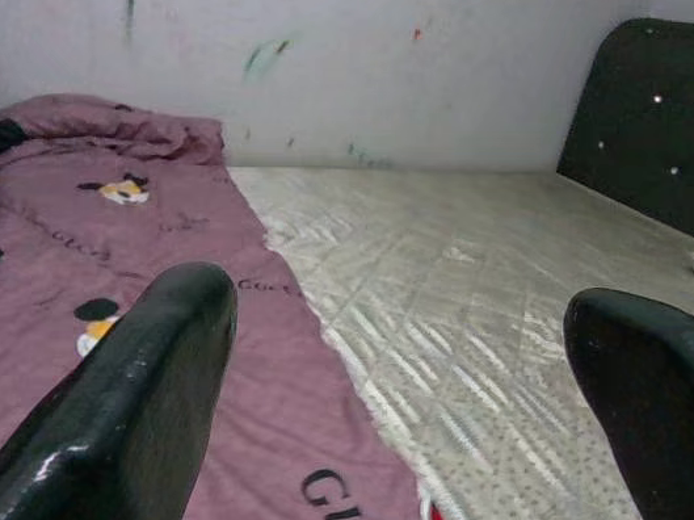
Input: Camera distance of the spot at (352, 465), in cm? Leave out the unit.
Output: 54.5
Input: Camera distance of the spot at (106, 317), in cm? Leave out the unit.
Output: 72.5
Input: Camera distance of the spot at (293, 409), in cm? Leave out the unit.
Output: 61.0
